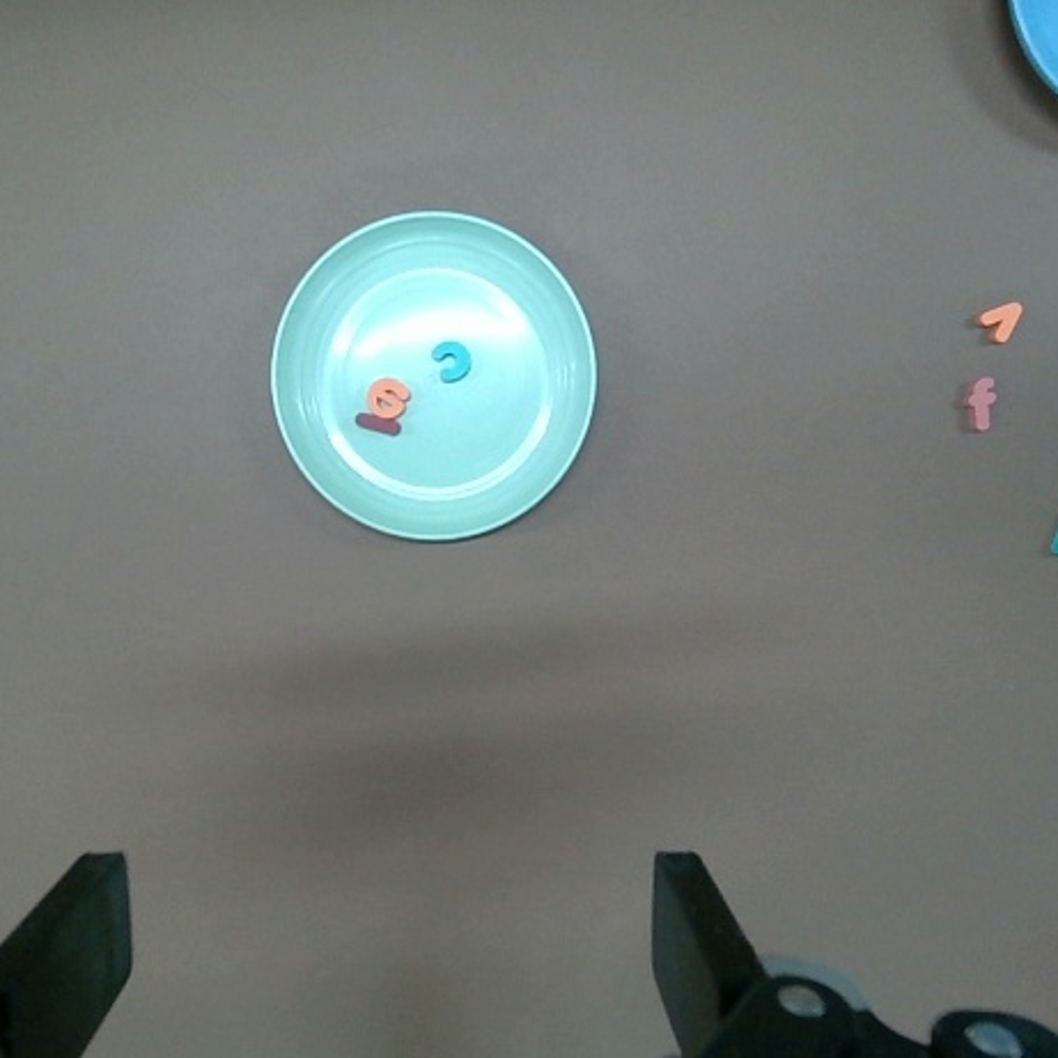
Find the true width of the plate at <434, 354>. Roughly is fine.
Around 20 cm, I'd say.
